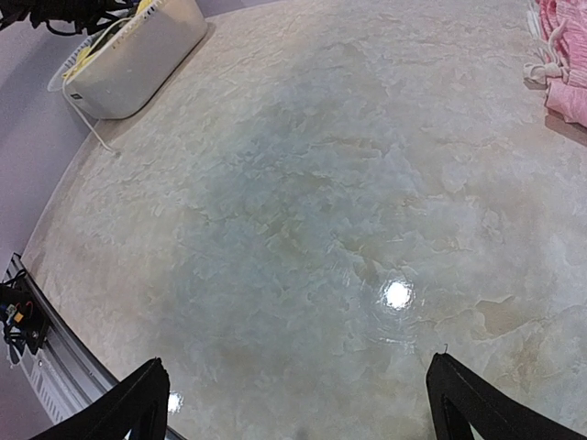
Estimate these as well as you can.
greater camera distance (the surface at (193, 111), the surface at (63, 373)): The surface at (193, 111).
distance between the surface at (206, 301) and the surface at (396, 15): 470 millimeters.
distance camera to the surface at (38, 268): 433 millimeters.
the surface at (206, 301) z-depth: 281 millimeters.
the surface at (396, 15) camera depth: 392 millimeters.
